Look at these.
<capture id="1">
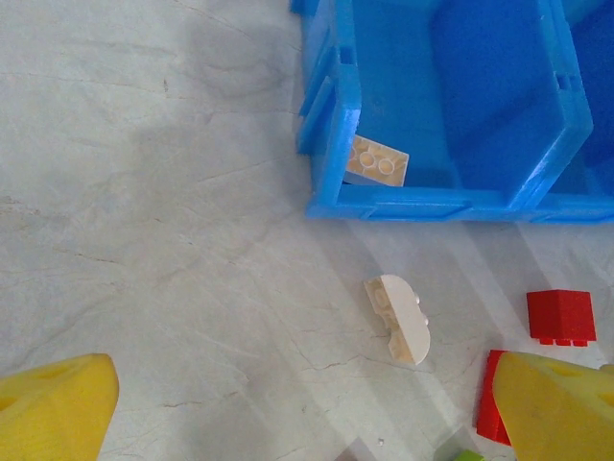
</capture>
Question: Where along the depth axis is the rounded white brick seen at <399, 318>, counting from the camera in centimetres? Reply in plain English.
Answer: From the lens, the rounded white brick seen at <399, 318> is about 25.6 centimetres away.

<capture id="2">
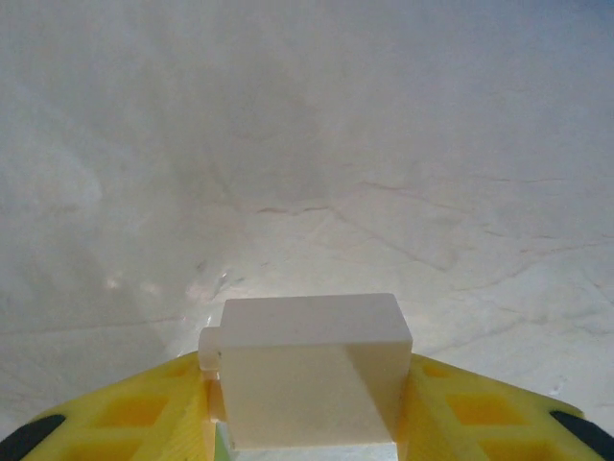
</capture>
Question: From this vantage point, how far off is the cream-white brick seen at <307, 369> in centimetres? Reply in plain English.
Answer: The range from the camera to the cream-white brick seen at <307, 369> is 7.7 centimetres.

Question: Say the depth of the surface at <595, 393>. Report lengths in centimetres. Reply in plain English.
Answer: Along the camera's viewing axis, the surface at <595, 393> is 20.3 centimetres out.

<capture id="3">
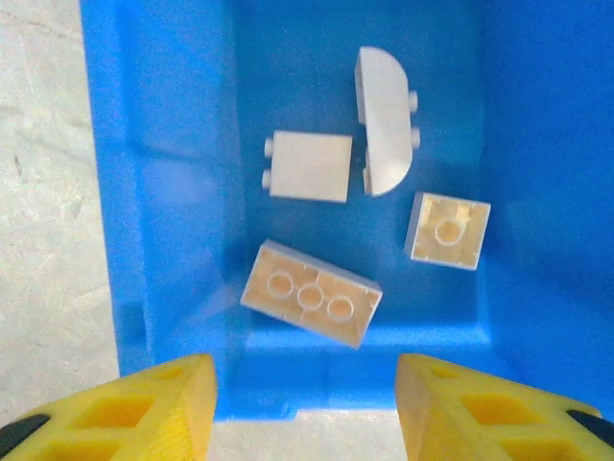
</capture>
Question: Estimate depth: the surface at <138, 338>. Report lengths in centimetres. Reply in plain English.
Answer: Relative to the camera, the surface at <138, 338> sits at a depth of 10.8 centimetres.

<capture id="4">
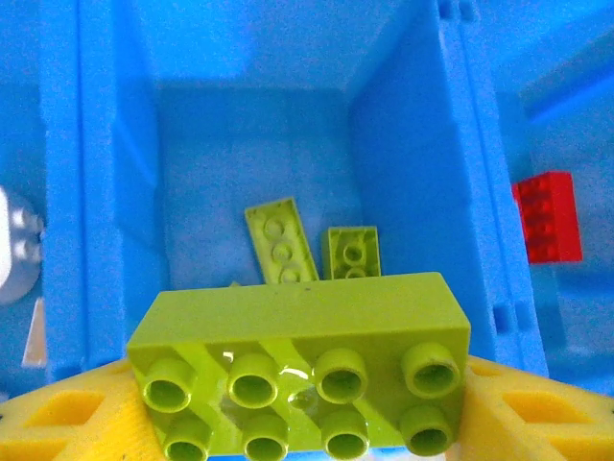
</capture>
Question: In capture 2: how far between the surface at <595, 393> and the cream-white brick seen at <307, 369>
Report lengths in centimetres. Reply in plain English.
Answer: In the real scene, the surface at <595, 393> and the cream-white brick seen at <307, 369> are separated by 21.2 centimetres, point to point.

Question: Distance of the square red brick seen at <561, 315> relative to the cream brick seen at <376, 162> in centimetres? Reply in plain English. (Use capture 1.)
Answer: Measured in 3D, the distance from the cream brick seen at <376, 162> to the square red brick seen at <561, 315> is 18.6 centimetres.

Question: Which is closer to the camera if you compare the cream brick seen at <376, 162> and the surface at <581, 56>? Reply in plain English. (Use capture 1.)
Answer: Comparing the cream brick seen at <376, 162> and the surface at <581, 56>, the smaller distance from the camera belongs to the cream brick seen at <376, 162>.

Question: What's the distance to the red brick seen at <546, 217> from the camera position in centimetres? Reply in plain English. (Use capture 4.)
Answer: Relative to the camera, the red brick seen at <546, 217> sits at a depth of 26.3 centimetres.

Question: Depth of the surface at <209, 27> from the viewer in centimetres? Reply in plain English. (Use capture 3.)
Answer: The distance from the camera to the surface at <209, 27> comes out to 16.6 centimetres.

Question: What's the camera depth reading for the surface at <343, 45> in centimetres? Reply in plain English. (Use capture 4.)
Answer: Relative to the camera, the surface at <343, 45> sits at a depth of 21.9 centimetres.

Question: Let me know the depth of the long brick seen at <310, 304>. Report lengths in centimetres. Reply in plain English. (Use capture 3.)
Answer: The long brick seen at <310, 304> sits 18.7 centimetres from the camera.

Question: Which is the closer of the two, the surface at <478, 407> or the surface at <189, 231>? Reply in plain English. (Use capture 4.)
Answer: In the comparison between the surface at <478, 407> and the surface at <189, 231>, the closer to the camera is the surface at <478, 407>.

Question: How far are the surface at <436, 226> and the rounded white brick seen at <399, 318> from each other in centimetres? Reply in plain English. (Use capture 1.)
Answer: As the crow flies, the surface at <436, 226> to the rounded white brick seen at <399, 318> is 9.9 centimetres.

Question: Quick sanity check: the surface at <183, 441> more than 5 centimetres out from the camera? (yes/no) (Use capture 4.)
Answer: yes

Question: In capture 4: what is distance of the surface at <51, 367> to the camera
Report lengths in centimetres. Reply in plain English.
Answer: By my estimate, the surface at <51, 367> is 11.0 centimetres from the camera.

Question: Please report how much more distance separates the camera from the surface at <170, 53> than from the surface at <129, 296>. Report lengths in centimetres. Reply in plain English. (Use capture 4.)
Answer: With the surface at <129, 296> set to zero depth, the surface at <170, 53> sits at 8.2 centimetres.

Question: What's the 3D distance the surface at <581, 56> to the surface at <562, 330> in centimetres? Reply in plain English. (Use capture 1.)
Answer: The direct distance between the surface at <581, 56> and the surface at <562, 330> works out to 28.9 centimetres.

